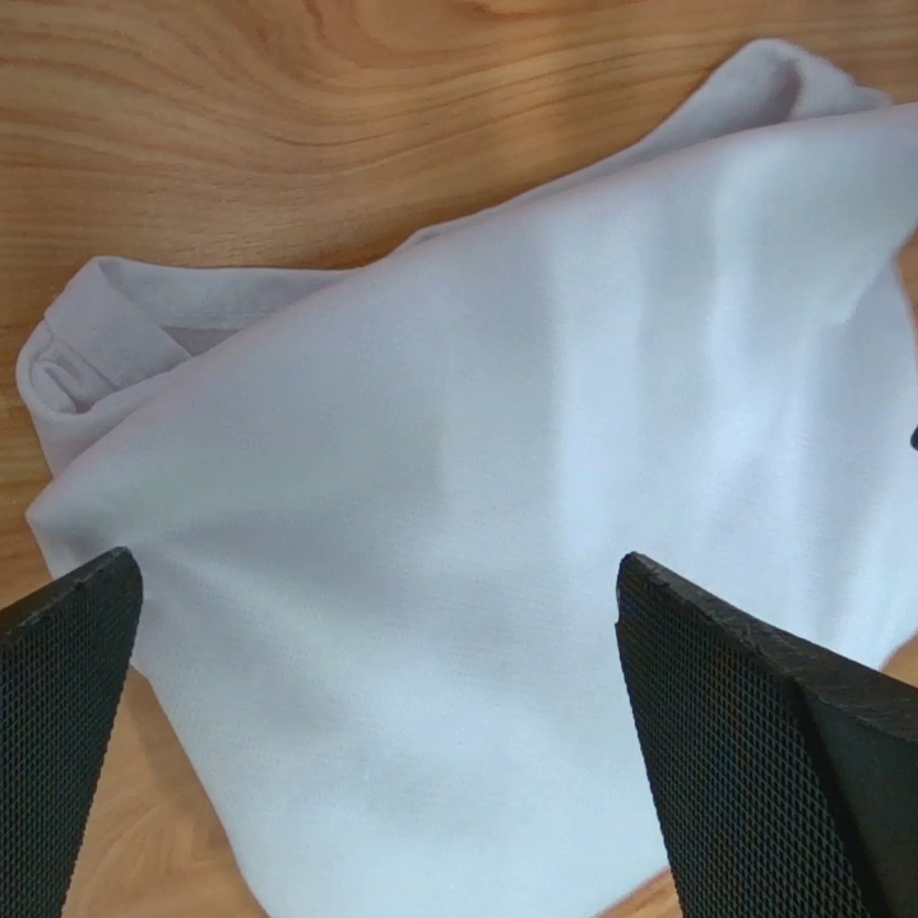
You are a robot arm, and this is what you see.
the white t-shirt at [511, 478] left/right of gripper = right
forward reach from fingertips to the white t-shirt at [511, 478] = 4 cm
